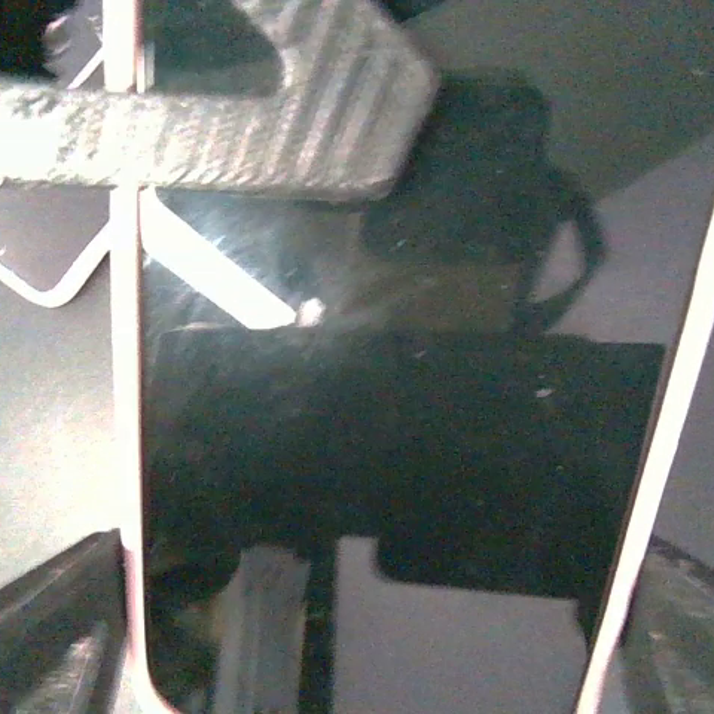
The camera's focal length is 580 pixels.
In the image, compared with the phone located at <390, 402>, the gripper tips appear lower.
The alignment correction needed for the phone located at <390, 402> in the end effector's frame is 0.1 inches to the right and 1.3 inches up.
